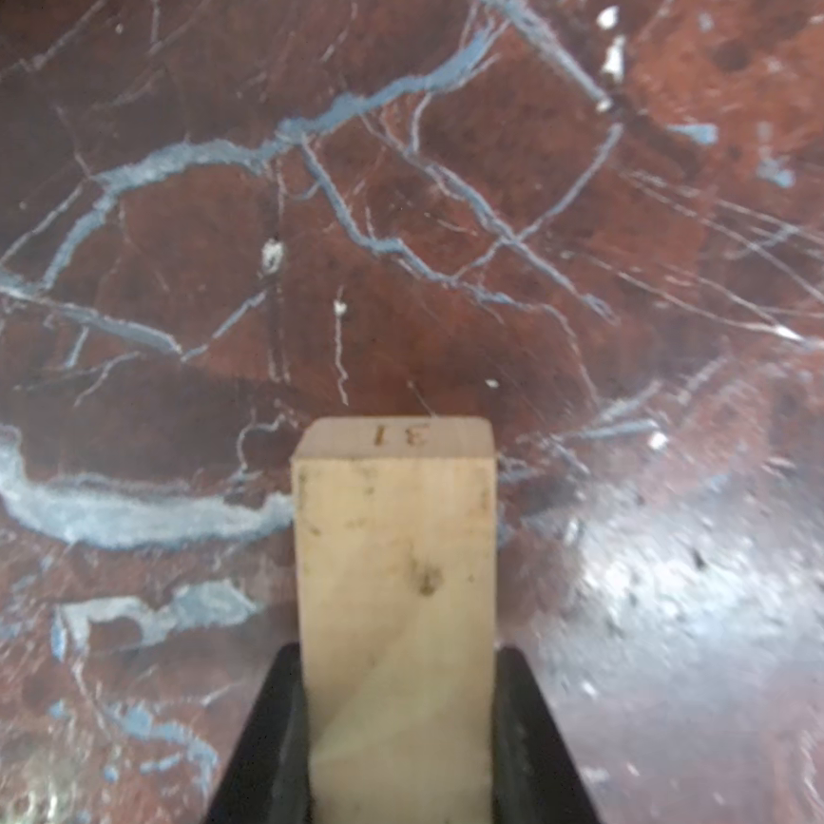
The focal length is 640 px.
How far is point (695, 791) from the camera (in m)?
0.116
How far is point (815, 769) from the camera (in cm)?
11.4
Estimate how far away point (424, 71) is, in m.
0.097
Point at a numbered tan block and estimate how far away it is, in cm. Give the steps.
Pixel: (395, 479)
Opposite edges: (302, 658), (492, 655)
Apparent size = sqrt((492 - 302)^2 + (658 - 655)^2) = 190 px
True size ≈ 2.4 cm
Depth = focal length * true size / apparent size = 640 * 2.4 / 190 = 8.1 cm
